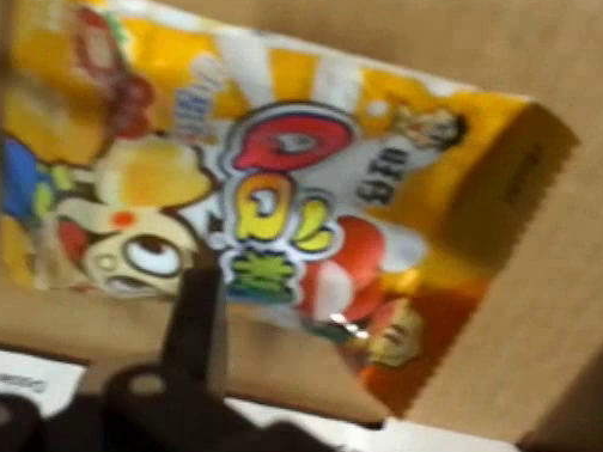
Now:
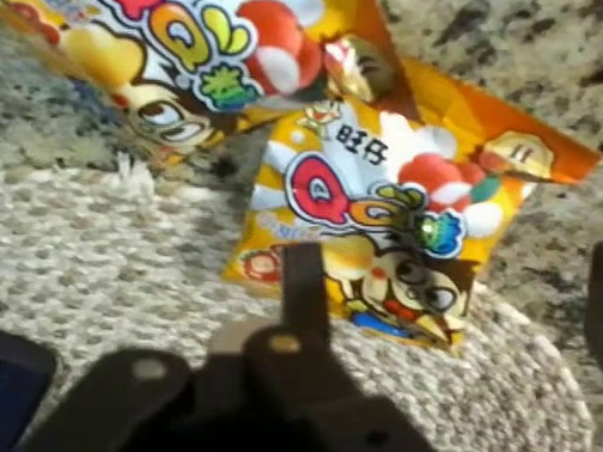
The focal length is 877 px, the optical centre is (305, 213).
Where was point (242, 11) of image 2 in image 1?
moved
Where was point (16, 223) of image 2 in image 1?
out of view
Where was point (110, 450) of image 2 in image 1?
on the gripper
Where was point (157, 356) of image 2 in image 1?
on the gripper
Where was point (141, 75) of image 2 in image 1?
moved
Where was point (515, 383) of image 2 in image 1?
out of view
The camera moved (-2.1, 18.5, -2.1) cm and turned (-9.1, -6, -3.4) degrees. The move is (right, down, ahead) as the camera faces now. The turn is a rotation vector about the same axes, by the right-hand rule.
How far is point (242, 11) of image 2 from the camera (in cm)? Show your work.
Match in image 1: it moved, so can't triangulate
Depth by eye ~ 22.0 cm
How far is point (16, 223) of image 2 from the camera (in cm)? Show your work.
Match in image 1: out of view, so can't triangulate
Depth by eye ~ 32.4 cm
